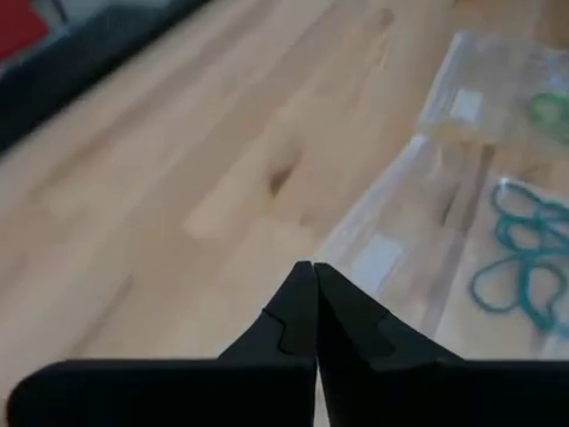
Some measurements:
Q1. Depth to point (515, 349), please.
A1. 214 millimetres

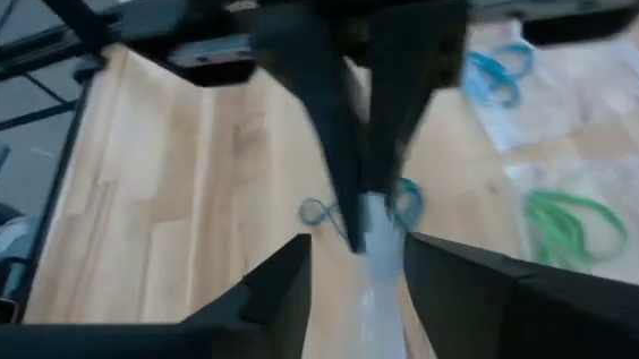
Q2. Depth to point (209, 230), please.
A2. 354 millimetres

